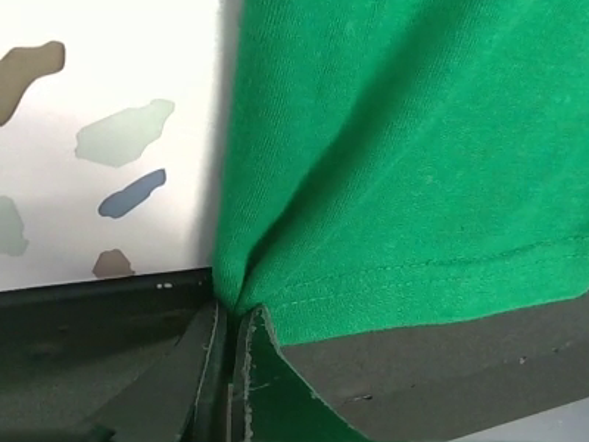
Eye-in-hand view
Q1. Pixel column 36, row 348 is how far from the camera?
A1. 13 centimeters

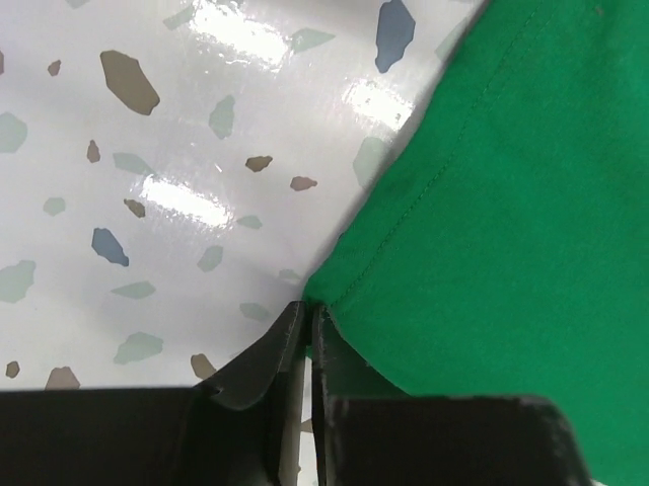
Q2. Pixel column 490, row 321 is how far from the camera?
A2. 16 centimeters

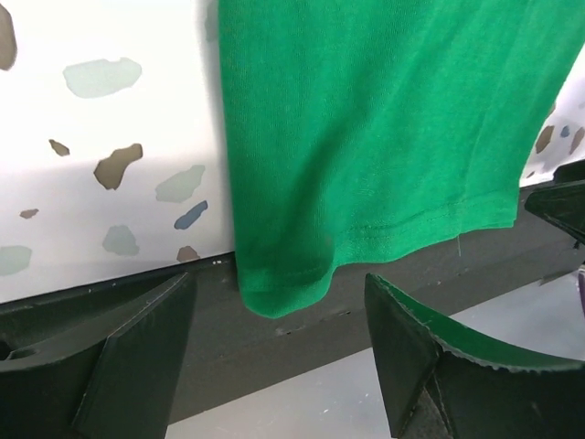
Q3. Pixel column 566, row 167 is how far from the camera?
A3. 23 centimeters

